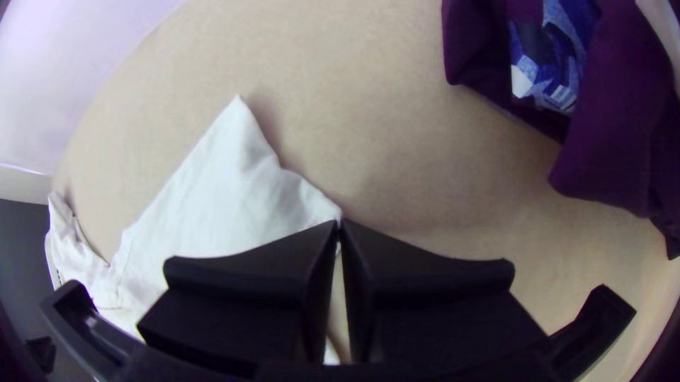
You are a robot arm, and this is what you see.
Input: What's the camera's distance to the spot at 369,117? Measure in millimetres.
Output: 124 mm.
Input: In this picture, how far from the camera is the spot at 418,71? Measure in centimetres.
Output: 12.2 cm.
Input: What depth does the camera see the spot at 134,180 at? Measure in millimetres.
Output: 158 mm.
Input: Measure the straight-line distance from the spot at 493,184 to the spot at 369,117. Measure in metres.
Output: 0.074 m.
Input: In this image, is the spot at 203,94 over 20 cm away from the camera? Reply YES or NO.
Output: NO.
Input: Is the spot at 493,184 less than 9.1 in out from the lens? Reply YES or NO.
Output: YES.
